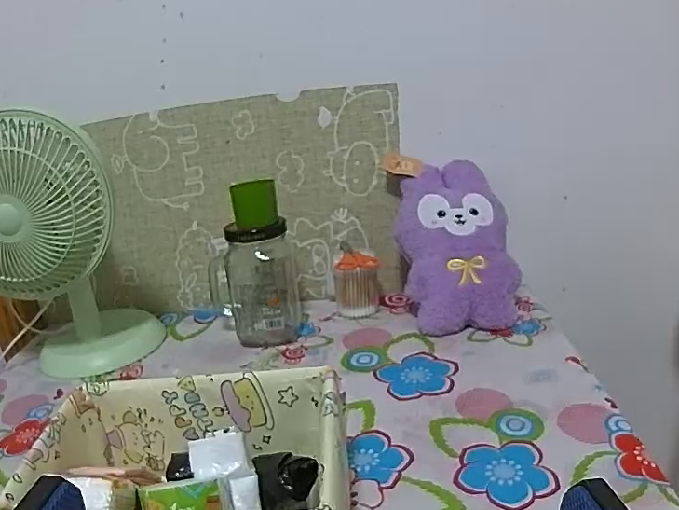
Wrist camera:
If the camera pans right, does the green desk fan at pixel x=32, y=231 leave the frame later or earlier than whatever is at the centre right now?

earlier

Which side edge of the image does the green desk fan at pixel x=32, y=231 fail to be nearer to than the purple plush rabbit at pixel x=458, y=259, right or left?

right

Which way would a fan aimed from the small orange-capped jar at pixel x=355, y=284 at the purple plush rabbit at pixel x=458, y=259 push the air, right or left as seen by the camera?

right

